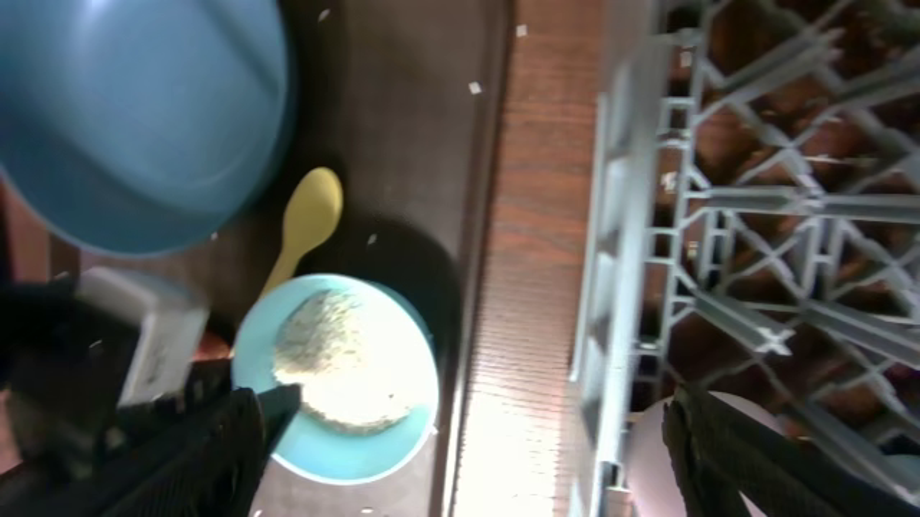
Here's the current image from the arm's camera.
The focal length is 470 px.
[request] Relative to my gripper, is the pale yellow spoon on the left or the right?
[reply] left
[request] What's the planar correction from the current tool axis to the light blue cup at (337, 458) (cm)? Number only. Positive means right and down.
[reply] [-7.1, 15.4]
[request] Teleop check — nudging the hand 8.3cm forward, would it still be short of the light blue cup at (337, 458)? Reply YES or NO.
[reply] YES.
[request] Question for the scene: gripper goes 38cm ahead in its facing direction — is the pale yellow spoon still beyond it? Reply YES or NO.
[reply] NO.
